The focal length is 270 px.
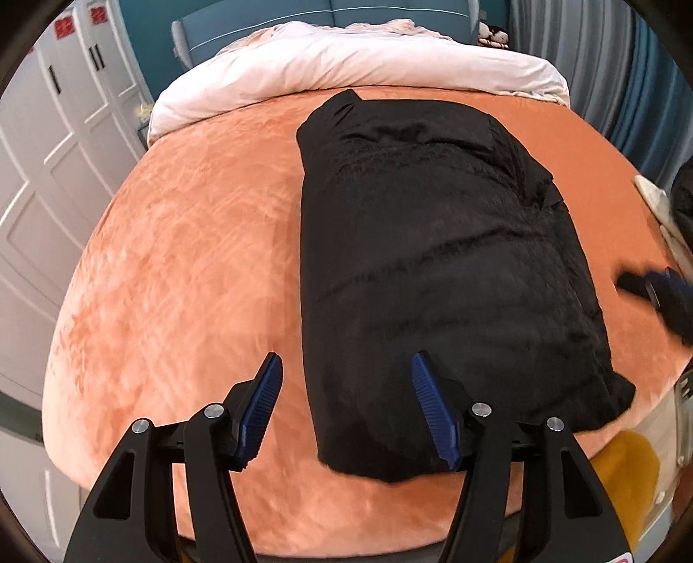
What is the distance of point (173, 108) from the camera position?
648mm

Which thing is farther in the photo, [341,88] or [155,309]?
[341,88]

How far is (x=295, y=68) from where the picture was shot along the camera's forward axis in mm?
615

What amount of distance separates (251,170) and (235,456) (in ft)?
1.659

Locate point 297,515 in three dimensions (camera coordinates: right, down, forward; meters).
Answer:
(-0.045, 0.200, 0.173)

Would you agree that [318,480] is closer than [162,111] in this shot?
Yes

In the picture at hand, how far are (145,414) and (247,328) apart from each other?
6.95 inches

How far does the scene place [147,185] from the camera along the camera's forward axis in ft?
1.695

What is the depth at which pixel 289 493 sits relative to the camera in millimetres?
185

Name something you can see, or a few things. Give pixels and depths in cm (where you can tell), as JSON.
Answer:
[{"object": "black padded garment", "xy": [438, 269]}, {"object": "orange bed cover", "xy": [182, 260], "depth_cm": 34.8}, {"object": "white duvet", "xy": [347, 65], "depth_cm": 61.2}]

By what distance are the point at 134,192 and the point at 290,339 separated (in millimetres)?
647

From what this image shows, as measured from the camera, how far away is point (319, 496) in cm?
18.3

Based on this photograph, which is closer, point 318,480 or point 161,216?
point 318,480

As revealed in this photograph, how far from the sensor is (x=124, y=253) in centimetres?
38.1

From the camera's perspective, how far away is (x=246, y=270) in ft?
1.055

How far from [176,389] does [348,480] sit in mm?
209

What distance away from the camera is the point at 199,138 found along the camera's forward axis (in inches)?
24.40

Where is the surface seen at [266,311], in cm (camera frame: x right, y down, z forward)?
(-9.1, 2.3, 28.8)
